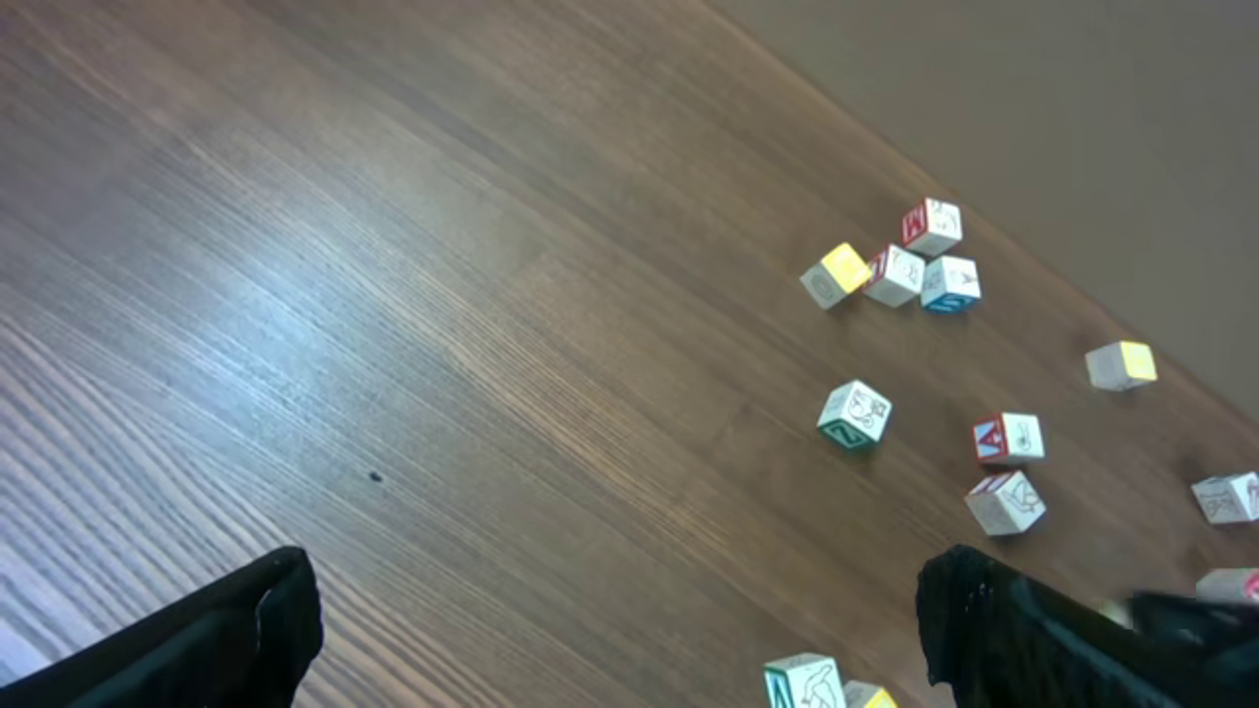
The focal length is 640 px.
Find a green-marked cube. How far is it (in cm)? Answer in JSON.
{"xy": [858, 410], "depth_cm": 40.3}
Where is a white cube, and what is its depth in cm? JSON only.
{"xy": [1008, 504], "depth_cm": 41.1}
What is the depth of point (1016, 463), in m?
0.460
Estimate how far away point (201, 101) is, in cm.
38.4
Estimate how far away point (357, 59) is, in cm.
42.4
